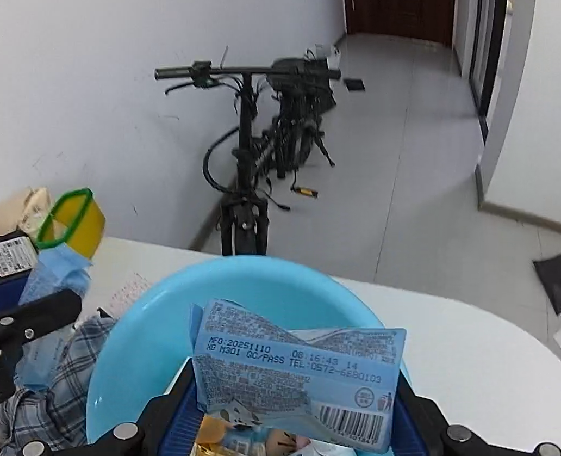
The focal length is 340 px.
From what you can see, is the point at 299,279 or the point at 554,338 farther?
the point at 554,338

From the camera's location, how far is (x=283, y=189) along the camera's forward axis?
1.52 meters

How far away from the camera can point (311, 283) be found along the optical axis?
251mm

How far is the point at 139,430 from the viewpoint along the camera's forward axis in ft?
0.21

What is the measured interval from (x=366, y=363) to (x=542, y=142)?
4.329 feet

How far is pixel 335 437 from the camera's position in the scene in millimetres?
78

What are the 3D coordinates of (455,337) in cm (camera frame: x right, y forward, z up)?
(20.1, 33.1, -12.0)

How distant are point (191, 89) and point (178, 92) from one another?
0.244 feet

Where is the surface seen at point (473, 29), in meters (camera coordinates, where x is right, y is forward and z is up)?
(1.427, 1.913, 1.599)

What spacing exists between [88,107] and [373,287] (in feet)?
2.63

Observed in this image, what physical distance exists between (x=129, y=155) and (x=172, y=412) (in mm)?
974

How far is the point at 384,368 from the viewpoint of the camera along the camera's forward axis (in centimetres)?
8.1

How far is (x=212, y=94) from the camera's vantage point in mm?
1241

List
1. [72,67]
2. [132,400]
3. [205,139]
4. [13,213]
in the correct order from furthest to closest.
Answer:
1. [205,139]
2. [72,67]
3. [13,213]
4. [132,400]

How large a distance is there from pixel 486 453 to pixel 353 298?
0.18 m

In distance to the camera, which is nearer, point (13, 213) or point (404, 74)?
point (13, 213)

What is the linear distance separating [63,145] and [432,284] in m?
1.22

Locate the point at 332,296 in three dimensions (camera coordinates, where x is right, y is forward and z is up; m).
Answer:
(0.039, 0.242, -0.051)

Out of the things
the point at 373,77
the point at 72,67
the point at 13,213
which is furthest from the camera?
the point at 373,77

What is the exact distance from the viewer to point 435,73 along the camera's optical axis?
2.29 metres

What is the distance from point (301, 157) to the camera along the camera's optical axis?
1523 mm

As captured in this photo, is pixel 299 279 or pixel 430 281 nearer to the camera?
pixel 299 279

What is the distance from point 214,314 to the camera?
4.03 inches
